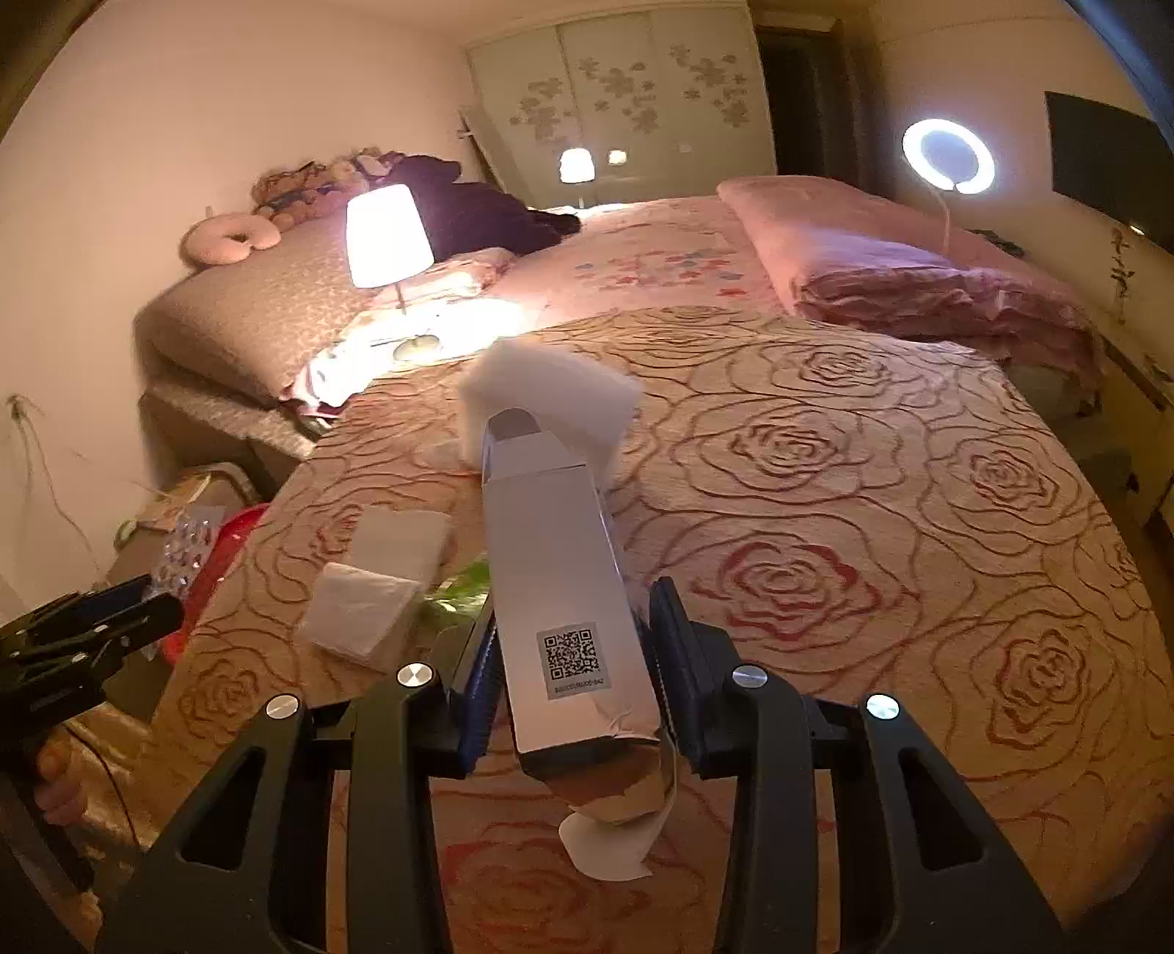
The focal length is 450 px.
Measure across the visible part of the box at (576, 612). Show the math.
Real span ~ 3.0 cm
Endpoints: (498, 629), (628, 602)
Span in pixels = sqrt((628 - 498)**2 + (629 - 602)**2) = 133 px
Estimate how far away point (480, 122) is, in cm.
256.3
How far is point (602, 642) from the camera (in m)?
0.091
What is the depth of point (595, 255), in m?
1.177
